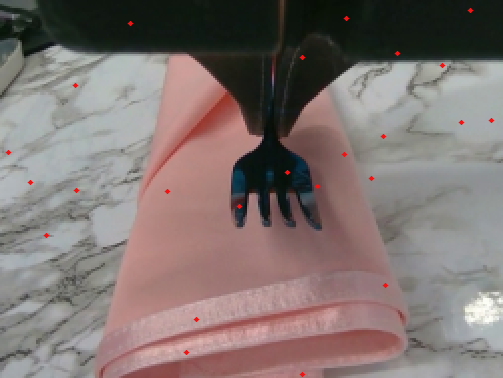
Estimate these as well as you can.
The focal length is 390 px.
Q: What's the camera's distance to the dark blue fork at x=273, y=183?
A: 0.121 m
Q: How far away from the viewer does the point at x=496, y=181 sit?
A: 0.137 m
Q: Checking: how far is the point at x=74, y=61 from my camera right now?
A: 0.340 m
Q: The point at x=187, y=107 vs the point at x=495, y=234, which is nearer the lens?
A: the point at x=495, y=234
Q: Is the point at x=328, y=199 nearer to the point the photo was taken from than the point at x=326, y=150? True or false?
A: true
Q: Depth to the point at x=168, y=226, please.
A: 0.142 m
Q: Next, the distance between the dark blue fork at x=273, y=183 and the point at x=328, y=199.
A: 0.026 m
